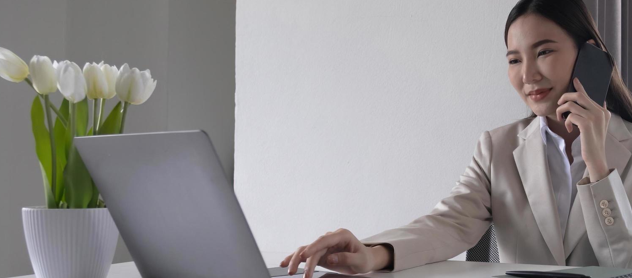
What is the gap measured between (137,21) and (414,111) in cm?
175

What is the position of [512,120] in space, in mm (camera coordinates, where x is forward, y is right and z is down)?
(2019, 578, -55)

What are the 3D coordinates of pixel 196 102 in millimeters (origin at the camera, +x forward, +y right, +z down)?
(3582, -611, -187)

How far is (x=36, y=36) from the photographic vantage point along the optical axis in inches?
125

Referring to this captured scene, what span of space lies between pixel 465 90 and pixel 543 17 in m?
0.48

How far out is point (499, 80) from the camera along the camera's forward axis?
2036 mm

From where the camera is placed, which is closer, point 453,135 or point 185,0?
point 453,135

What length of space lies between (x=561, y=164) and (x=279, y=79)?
1.08m

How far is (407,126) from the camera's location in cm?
218

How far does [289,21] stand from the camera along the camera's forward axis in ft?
7.88

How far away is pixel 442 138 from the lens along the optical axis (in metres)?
2.13

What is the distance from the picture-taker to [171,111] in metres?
3.45

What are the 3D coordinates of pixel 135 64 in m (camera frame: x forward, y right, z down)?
(3.42, -0.87, -0.36)

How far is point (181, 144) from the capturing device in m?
0.75

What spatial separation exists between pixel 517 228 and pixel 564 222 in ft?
0.35

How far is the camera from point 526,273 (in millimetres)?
940

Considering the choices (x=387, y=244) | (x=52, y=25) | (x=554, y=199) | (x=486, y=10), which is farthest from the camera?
(x=52, y=25)

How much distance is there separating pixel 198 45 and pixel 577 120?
248 centimetres

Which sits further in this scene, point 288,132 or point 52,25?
point 52,25

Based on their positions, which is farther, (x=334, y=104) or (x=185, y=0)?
(x=185, y=0)

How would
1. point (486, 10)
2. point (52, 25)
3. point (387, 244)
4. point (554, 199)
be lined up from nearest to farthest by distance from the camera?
1. point (387, 244)
2. point (554, 199)
3. point (486, 10)
4. point (52, 25)

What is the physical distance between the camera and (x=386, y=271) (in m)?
1.17

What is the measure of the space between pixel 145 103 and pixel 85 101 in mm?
2436
